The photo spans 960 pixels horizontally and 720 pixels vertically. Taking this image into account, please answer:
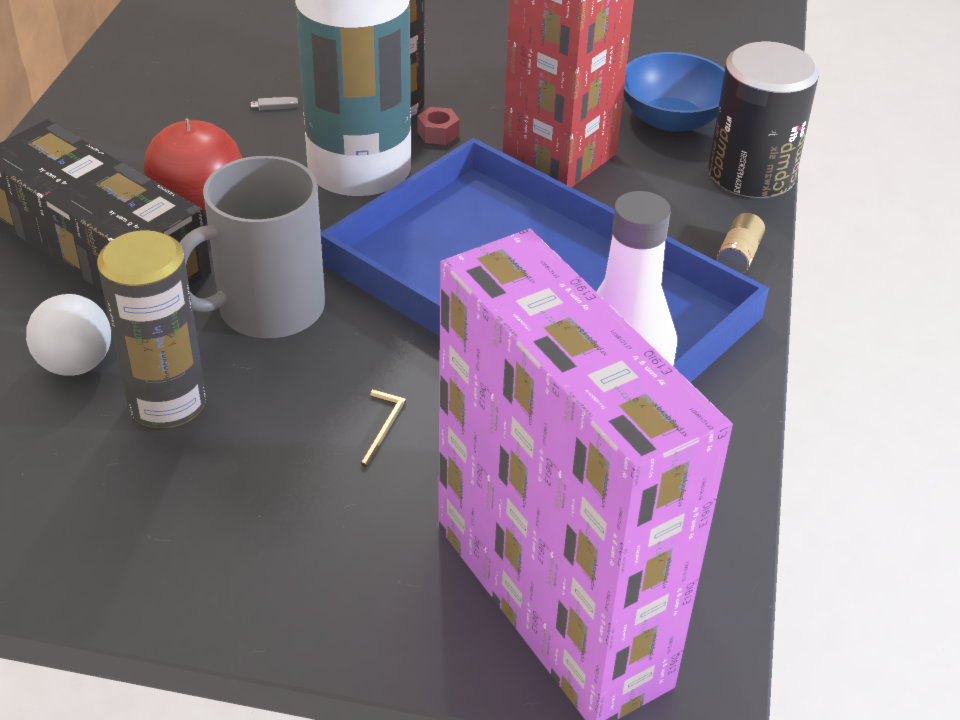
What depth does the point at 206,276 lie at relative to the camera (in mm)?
1037

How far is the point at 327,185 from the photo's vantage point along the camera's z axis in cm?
111.9

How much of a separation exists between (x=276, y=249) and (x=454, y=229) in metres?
0.19

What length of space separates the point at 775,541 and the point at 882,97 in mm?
2371

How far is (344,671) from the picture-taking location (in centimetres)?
77.9

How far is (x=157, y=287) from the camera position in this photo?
2.732ft

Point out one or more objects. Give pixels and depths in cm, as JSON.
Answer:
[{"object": "mug", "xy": [263, 252], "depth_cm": 93.3}, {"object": "box", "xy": [86, 201], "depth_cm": 100.0}]

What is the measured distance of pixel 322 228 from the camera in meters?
1.08

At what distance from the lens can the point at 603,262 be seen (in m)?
1.06

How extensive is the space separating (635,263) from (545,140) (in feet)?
1.31

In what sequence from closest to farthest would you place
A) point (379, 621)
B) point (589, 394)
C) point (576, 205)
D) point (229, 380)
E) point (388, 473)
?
1. point (589, 394)
2. point (379, 621)
3. point (388, 473)
4. point (229, 380)
5. point (576, 205)

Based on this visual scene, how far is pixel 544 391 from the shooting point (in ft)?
2.16

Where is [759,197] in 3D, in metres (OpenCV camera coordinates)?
(0.233, -0.135, 1.124)

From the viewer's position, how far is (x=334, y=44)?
3.359 ft

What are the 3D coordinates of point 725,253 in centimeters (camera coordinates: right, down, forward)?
(19.0, -8.2, 104.3)

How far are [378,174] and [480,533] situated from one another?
40.9 centimetres

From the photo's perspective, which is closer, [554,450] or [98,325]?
[554,450]

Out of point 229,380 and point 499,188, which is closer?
point 229,380
